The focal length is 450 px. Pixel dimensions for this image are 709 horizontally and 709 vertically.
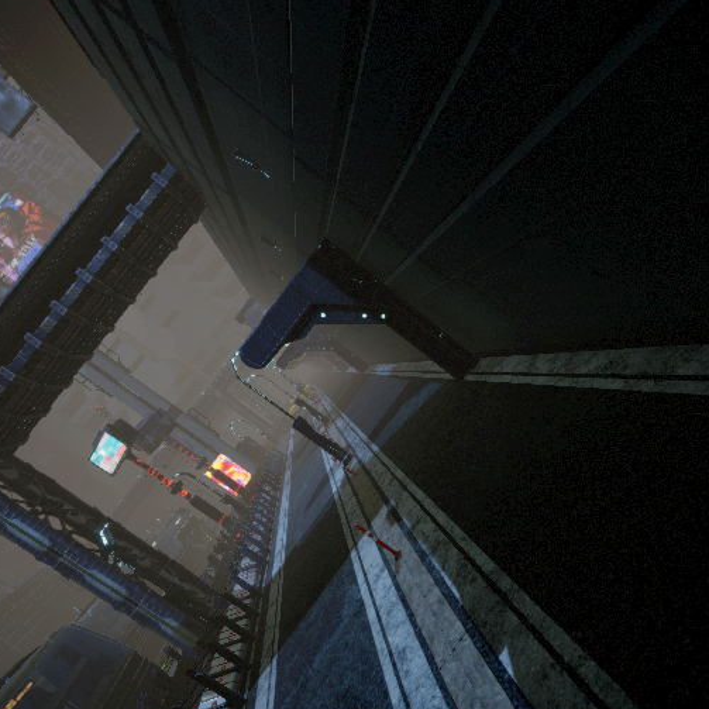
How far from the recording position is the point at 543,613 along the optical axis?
4520 millimetres

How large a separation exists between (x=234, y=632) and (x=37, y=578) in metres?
53.3

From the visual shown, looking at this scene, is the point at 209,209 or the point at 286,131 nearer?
the point at 286,131

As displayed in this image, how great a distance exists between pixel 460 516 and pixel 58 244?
14.9 m

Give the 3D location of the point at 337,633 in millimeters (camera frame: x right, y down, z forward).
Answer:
(-316, 5216, 8094)

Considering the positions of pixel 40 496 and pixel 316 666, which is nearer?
pixel 316 666

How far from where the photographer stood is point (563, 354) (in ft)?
26.1

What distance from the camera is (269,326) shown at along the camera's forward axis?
10.9 metres

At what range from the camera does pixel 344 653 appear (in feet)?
24.2

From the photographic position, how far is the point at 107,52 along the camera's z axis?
10019mm

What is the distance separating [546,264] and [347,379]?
96.2 ft

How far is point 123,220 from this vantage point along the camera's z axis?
15.2 m

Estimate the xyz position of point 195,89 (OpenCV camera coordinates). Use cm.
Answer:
(-303, -501, 890)

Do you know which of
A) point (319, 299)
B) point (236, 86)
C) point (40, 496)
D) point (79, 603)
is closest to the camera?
point (236, 86)

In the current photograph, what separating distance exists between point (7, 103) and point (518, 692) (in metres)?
35.4

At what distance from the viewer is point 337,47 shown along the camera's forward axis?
16.4 ft

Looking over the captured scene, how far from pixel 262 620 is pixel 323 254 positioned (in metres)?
10.4

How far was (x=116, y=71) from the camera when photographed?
11.0 meters

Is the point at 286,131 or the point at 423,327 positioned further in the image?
the point at 423,327

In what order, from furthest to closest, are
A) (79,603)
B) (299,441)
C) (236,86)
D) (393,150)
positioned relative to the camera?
(79,603) > (299,441) > (236,86) > (393,150)

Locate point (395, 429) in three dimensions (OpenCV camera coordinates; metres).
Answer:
(1.28, 2.36, 14.03)

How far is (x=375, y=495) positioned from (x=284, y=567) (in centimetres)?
542

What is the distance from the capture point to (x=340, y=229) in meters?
9.96
